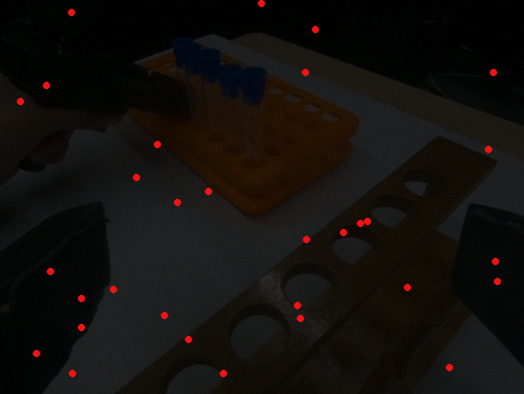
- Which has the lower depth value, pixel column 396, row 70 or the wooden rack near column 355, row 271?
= wooden rack near column 355, row 271
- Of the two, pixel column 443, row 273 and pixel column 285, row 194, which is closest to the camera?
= pixel column 443, row 273
